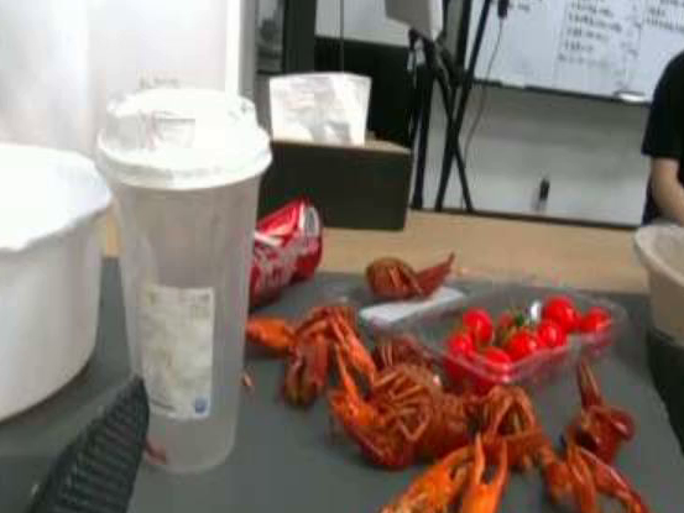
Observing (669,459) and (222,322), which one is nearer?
(222,322)

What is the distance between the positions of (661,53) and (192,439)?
299.3 cm

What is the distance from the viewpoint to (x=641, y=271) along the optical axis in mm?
742

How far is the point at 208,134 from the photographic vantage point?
285 mm

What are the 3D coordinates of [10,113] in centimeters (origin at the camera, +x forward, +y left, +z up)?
(78.8, 42.9, 13.8)

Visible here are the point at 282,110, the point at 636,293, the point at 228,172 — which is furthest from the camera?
the point at 282,110

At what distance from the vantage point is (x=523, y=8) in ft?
8.68

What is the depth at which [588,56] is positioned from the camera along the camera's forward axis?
273.6cm

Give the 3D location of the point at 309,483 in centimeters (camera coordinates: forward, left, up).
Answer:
(33.7, 1.9, -9.8)

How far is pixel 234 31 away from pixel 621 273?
1.730 feet

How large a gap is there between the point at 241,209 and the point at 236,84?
20.29 inches

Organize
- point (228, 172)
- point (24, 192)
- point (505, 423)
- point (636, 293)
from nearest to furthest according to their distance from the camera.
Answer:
point (228, 172), point (505, 423), point (24, 192), point (636, 293)

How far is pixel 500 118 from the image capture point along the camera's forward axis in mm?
2966

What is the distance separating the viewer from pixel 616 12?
2.71 meters

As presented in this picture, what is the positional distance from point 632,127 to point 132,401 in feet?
10.89

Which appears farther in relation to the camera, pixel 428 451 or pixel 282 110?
pixel 282 110

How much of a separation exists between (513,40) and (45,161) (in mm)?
2482

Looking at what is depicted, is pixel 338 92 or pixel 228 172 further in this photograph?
pixel 338 92

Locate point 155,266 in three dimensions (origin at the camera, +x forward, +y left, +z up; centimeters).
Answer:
(29.7, 9.2, -0.4)

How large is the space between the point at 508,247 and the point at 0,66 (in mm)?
669

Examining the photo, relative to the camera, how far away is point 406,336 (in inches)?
17.49

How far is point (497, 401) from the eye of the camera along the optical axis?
383 millimetres

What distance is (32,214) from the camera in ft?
1.58
